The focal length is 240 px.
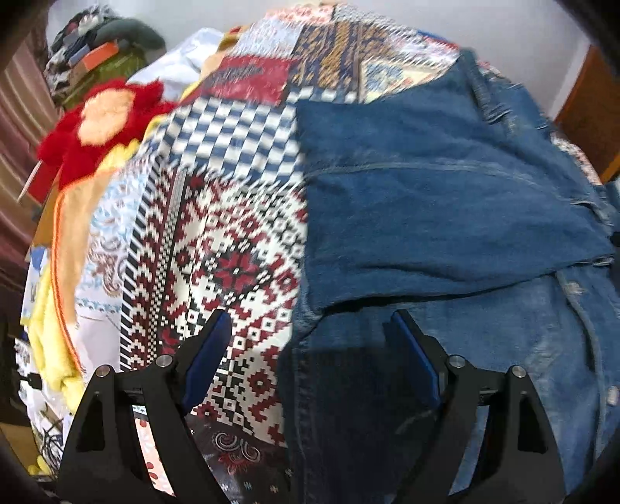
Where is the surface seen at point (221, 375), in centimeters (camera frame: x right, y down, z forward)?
(-7.5, 10.4, 16.7)

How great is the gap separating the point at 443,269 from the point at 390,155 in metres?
0.108

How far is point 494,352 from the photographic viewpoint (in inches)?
4.23

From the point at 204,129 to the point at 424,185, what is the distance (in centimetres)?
22.8

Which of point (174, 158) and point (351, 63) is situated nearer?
point (174, 158)

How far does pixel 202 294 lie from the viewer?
0.190 m

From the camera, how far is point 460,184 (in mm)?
169

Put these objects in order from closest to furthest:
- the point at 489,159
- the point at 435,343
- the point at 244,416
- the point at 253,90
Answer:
the point at 435,343, the point at 244,416, the point at 489,159, the point at 253,90

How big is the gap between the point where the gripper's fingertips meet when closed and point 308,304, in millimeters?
20

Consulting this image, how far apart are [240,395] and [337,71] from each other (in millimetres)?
387

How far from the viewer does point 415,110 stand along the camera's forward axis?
8.12 inches

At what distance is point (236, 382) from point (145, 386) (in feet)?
0.421

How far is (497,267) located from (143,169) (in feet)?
1.038

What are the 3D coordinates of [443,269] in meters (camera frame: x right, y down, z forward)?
(0.090, 0.014, 0.145)

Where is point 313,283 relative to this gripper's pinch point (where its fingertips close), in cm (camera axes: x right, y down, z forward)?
(0.1, -1.2, 2.5)

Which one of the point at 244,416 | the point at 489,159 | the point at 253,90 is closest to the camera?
the point at 244,416

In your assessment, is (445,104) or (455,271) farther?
(445,104)

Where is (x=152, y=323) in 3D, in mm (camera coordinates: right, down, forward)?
(-139, 64, 167)

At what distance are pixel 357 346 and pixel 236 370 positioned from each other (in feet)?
0.336

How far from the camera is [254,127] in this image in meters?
0.232

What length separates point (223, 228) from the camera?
210mm

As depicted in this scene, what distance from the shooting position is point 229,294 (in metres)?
0.191

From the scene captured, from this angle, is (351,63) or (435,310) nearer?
(435,310)

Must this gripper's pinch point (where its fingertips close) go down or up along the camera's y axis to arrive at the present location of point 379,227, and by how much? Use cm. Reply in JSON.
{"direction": "up", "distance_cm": 5.0}

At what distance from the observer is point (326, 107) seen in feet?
0.717

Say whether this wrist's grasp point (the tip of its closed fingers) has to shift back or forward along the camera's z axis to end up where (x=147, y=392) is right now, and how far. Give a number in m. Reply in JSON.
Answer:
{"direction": "back", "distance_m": 0.080}

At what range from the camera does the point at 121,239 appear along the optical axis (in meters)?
0.151
